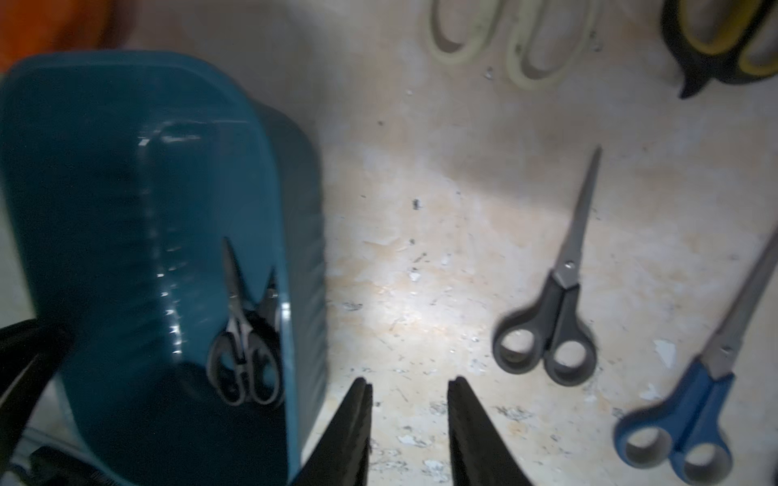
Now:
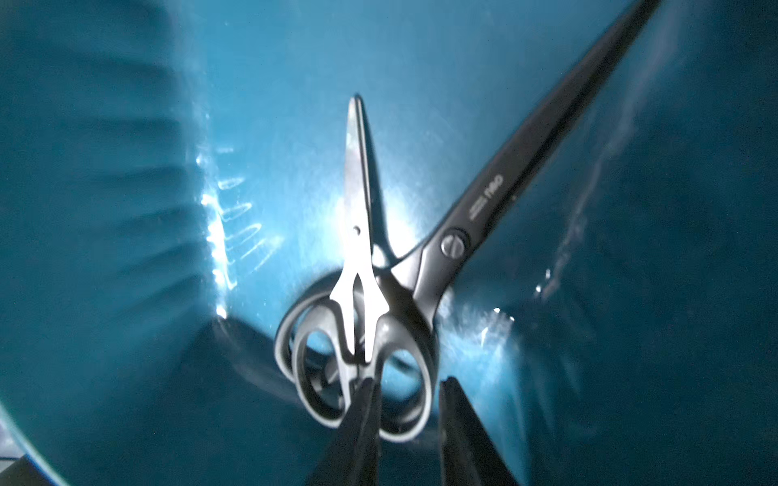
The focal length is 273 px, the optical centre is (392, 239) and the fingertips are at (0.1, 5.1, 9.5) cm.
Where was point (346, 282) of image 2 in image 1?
[232, 322]
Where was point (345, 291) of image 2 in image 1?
[232, 326]
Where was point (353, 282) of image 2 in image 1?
[235, 321]
